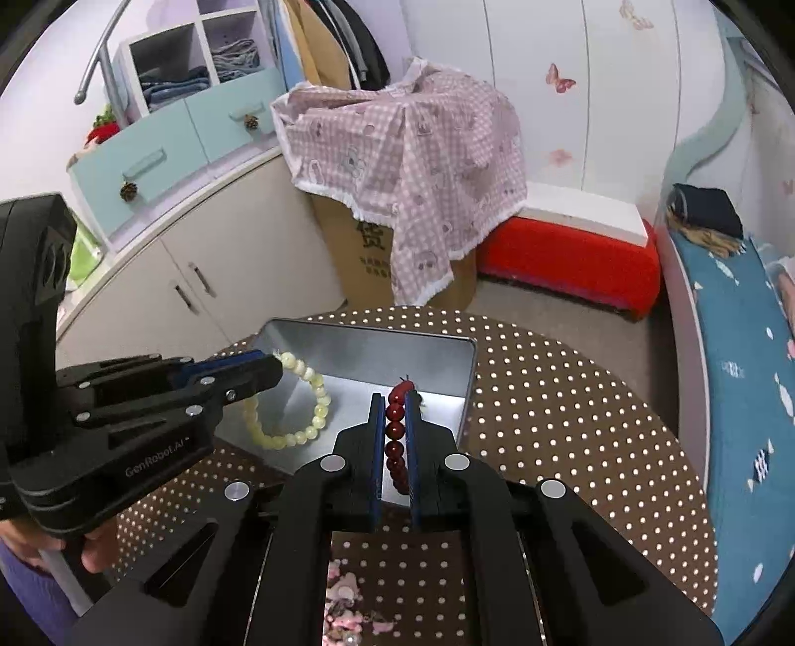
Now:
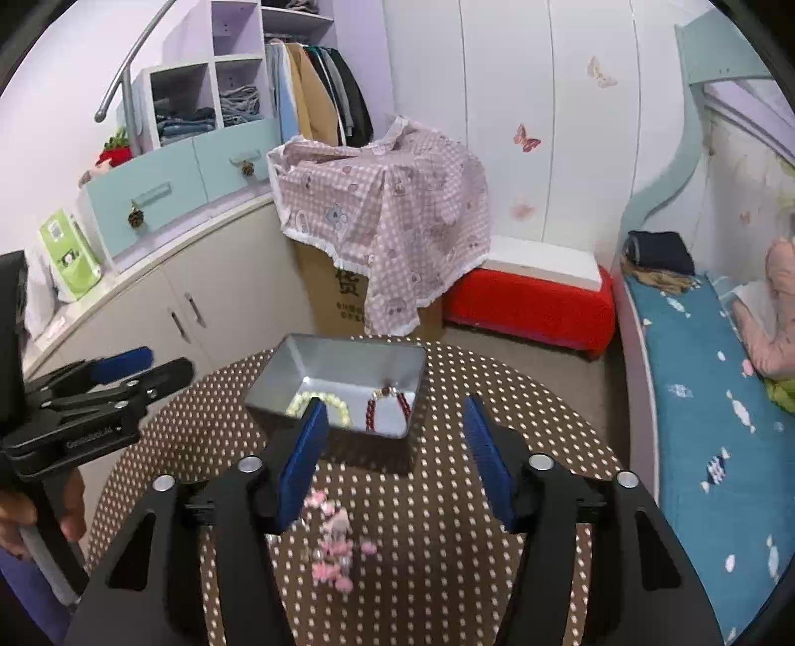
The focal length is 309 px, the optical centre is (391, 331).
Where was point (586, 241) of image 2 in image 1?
[628, 192]
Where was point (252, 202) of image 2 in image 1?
[258, 157]
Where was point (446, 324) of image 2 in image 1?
[481, 277]
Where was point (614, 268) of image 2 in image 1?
[658, 222]
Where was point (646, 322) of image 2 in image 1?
[697, 286]
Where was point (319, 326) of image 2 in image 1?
[343, 284]
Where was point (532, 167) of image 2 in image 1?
[567, 110]
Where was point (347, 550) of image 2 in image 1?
[354, 625]
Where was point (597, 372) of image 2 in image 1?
[641, 334]
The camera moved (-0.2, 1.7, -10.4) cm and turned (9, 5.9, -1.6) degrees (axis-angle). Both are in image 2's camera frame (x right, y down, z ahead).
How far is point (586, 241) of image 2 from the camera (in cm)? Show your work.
In image 1: (628, 192)
Lens distortion: too large to triangulate
Estimated depth: about 120.4 cm
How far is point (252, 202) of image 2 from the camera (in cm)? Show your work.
In image 1: (258, 157)
Lens distortion: too large to triangulate
Estimated depth: about 91.3 cm
